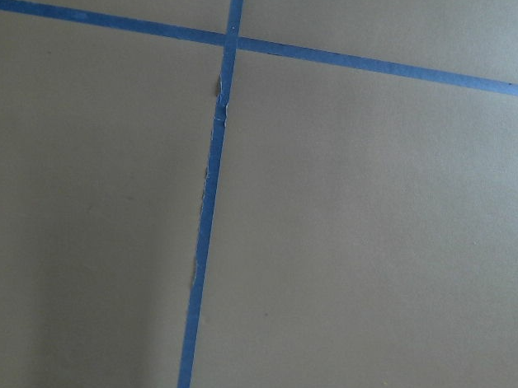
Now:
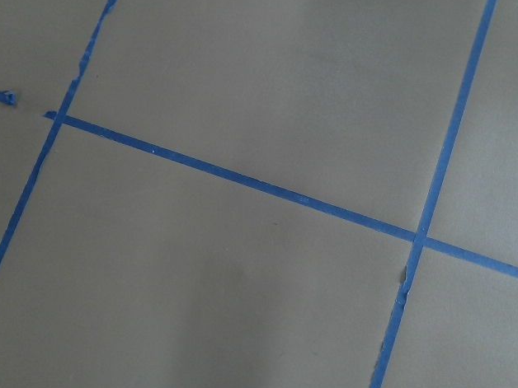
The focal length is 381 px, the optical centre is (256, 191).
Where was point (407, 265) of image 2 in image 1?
[220, 75]
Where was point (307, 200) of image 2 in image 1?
[84, 15]
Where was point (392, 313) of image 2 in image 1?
[212, 133]
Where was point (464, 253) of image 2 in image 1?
[284, 48]
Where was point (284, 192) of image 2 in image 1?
[52, 10]
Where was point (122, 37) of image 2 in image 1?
out of view
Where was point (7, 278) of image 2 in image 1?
out of view
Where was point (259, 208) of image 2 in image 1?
[24, 36]
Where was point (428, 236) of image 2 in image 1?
[240, 35]
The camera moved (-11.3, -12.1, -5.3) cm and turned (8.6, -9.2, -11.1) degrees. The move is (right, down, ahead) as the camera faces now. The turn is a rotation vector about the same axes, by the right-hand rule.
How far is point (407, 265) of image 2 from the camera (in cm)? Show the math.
In image 1: (220, 75)
Lens distortion: small
Without the rotation = (220, 75) rotated by (-8.6, 9.2, 11.1) degrees = (298, 136)
Parallax in y = 136 - 265 = -129 px
Pixels from centre = 136 - 191 = -55 px
Depth = (focal length * move down - pixels from centre * move ahead) / parallax = (381 * (-12.1) - (-55) * (-5.3)) / (-129) = (-4610.1 - 291.5) / (-129) = -4901.6 / (-129) = 38.0 cm
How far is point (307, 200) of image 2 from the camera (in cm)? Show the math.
In image 1: (84, 15)
Lens distortion: small
Without the rotation = (84, 15) rotated by (-8.6, 9.2, 11.1) degrees = (188, 66)
Parallax in y = 66 - 200 = -134 px
Pixels from centre = 66 - 191 = -125 px
Depth = (focal length * move down - pixels from centre * move ahead) / parallax = (381 * (-12.1) - (-125) * (-5.3)) / (-134) = (-4610.1 - 662.5) / (-134) = -5272.6 / (-134) = 39.3 cm
